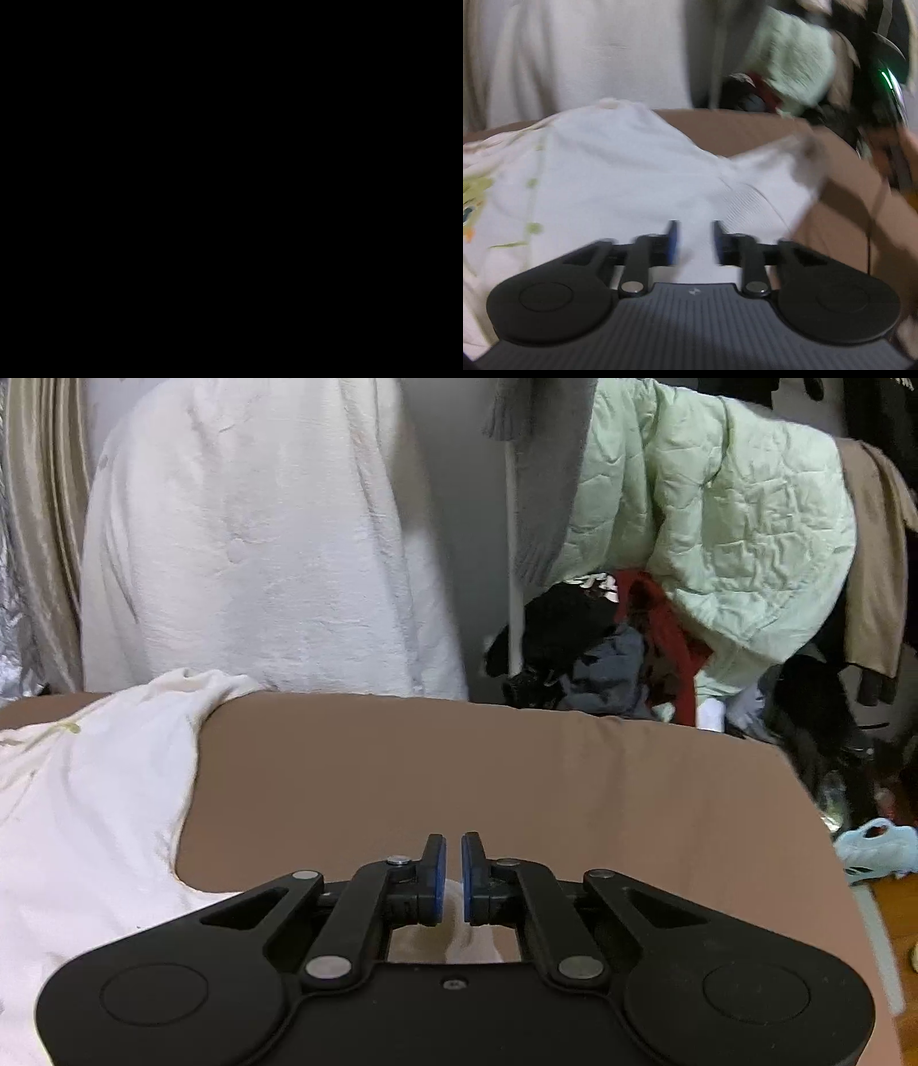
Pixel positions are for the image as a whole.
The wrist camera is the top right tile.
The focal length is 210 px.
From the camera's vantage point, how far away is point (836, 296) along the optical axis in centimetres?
4.8

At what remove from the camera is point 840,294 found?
0.048 meters

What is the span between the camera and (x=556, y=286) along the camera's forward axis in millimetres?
53
